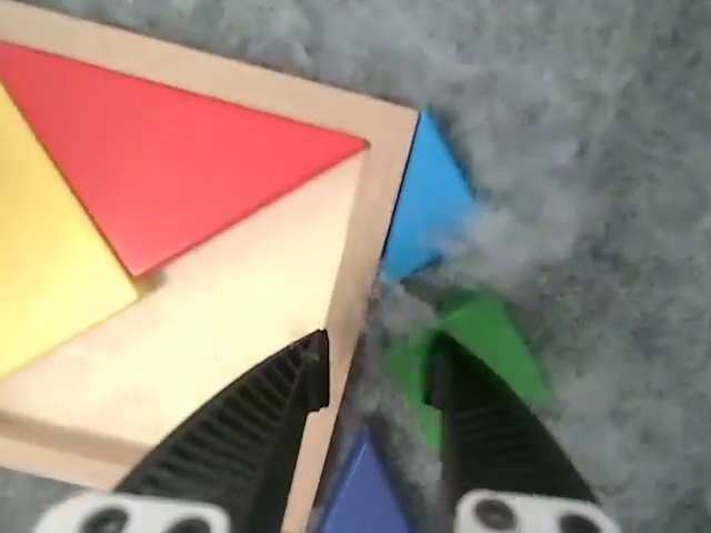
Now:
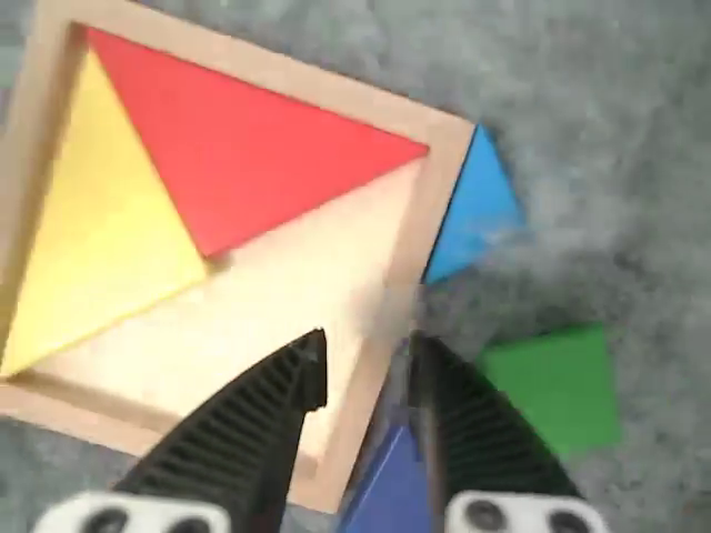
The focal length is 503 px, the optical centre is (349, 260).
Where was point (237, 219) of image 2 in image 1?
[166, 235]
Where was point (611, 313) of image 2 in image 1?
[584, 310]
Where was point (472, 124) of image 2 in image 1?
[416, 113]
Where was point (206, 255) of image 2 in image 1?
[135, 276]
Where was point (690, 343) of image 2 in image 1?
[672, 338]
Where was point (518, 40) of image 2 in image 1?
[464, 16]
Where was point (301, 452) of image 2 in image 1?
hidden
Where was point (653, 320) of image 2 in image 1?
[630, 315]
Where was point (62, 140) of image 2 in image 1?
out of view
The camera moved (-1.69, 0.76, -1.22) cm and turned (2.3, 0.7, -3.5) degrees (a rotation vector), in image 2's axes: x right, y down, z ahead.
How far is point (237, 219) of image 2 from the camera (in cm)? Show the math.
In image 1: (166, 235)
Lens distortion: small
With the camera's turn undone = (166, 235) rotated by (-2.3, -0.7, 3.5) degrees = (161, 244)
Shift in x = 161 - 237 = -76 px
Pixels from centre = 161 - 349 = -188 px
Depth = (focal length × move right - pixels from centre × move ahead) / shift = (503 × (-1.69) - (-188) × (-1.22)) / (-76) = (-850.07 - 229.36) / (-76) = -1079.43 / (-76) = 14.2 cm
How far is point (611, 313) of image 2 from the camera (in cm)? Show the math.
In image 1: (584, 310)
Lens distortion: small
With the camera's turn undone = (584, 310) rotated by (-2.3, -0.7, 3.5) degrees = (574, 344)
Shift in x = 574 - 611 = -37 px
Pixels from centre = 574 - 349 = 225 px
Depth = (focal length × move right - pixels from centre × move ahead) / shift = (503 × (-1.69) - 225 × (-1.22)) / (-37) = (-850.07 - (-274.5)) / (-37) = -575.57 / (-37) = 15.6 cm
